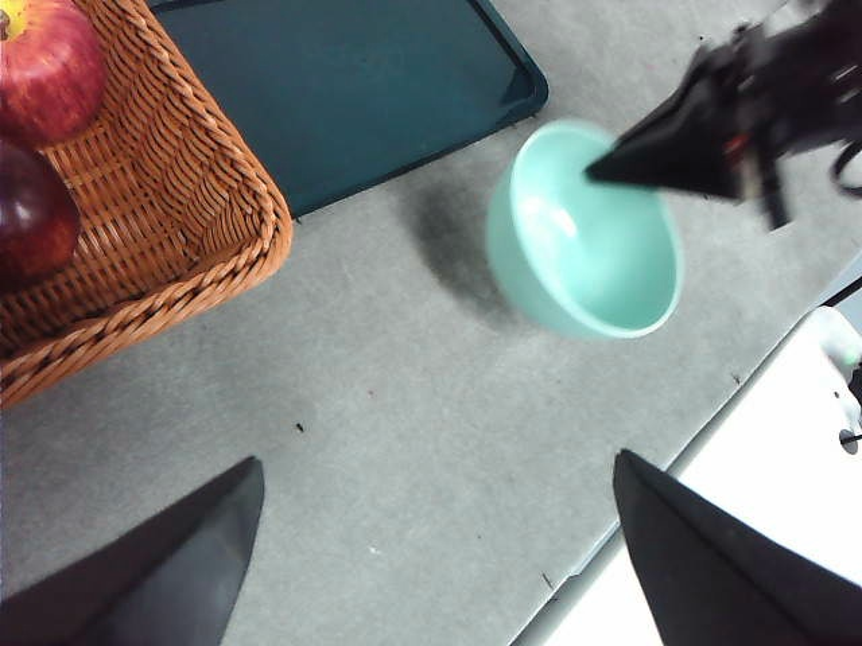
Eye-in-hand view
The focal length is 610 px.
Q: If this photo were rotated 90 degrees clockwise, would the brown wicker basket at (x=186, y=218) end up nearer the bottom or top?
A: top
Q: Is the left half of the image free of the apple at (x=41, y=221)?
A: no
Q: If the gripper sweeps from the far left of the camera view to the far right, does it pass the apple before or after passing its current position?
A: before
